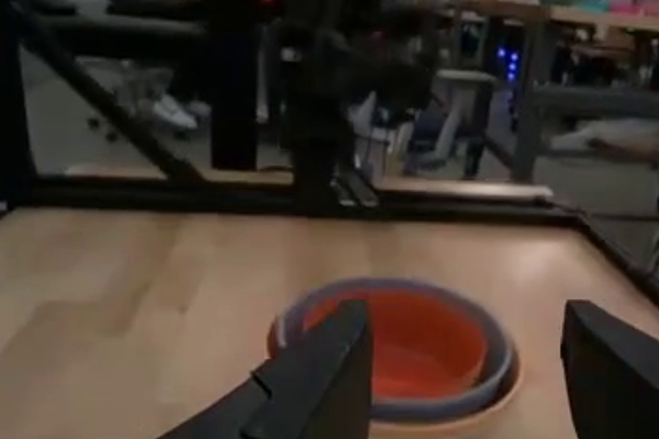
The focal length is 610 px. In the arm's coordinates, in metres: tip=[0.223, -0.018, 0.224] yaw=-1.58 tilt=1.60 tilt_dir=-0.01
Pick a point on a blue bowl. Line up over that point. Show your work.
Blue bowl: pixel (282, 326)
Spot straight below the gripper: below the image
Error right in the image ~ -0.073 m
Error up in the image ~ 0.243 m
Image right, in the arm's axes = (cos(yaw), sin(yaw)) = (cos(-1.58), sin(-1.58)) = (-0.009, -1.000)
Image up, in the arm's axes = (-sin(yaw), cos(yaw)) = (1.000, -0.009)
Move = error right * image right + error up * image up = -0.073 * (-0.009, -1.000) + 0.243 * (1.000, -0.009) = (0.244, 0.071) m
Goal = tip + move = (0.223, -0.018) + (0.244, 0.071) = (0.467, 0.053) m
Distance to move = sqrt(0.244**2 + 0.071**2) = 0.254 m
Lined up to begin with (within 0.02 m)? 0.254 >= 0.02, so no
